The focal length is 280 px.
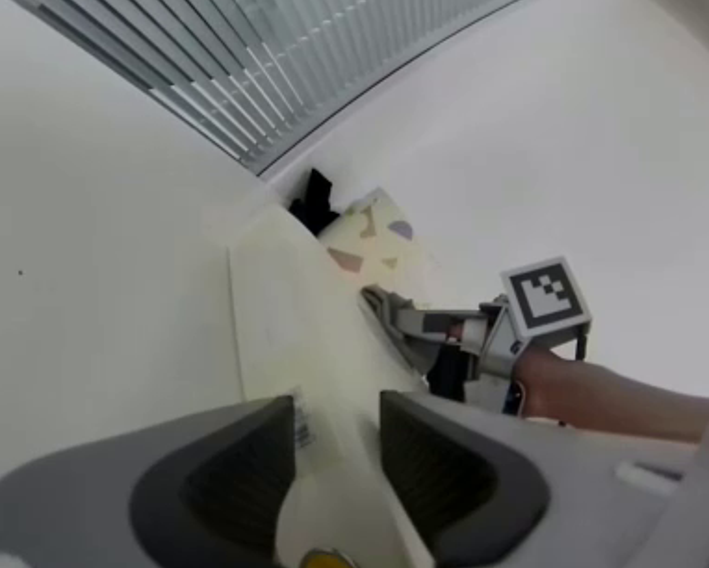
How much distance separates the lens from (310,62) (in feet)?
1.268

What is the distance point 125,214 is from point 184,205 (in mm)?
75

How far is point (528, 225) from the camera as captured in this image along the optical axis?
2.086ft

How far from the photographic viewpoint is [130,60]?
219 millimetres

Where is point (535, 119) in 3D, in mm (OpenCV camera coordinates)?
(506, -438, 633)

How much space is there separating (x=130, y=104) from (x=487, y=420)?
1.171 ft

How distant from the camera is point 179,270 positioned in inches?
5.99

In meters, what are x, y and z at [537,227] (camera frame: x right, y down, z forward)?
(0.454, -0.133, 0.629)

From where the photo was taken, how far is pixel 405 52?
46.4 cm

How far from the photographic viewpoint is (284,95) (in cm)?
41.9

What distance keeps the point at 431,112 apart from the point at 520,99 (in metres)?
0.290

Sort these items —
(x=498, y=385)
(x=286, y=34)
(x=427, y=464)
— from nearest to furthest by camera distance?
(x=427, y=464) → (x=498, y=385) → (x=286, y=34)

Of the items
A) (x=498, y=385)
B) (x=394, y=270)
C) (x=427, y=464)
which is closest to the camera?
(x=427, y=464)

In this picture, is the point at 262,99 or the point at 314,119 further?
the point at 314,119

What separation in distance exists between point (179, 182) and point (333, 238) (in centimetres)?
37.8

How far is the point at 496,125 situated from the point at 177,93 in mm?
759

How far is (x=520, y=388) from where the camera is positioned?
217 mm

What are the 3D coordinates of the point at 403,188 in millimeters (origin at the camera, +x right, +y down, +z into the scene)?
(136, -257, 728)

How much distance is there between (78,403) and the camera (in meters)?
0.064

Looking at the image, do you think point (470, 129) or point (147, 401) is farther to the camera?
point (470, 129)

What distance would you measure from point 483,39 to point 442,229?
469 mm

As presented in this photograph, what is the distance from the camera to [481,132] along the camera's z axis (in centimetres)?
67.8
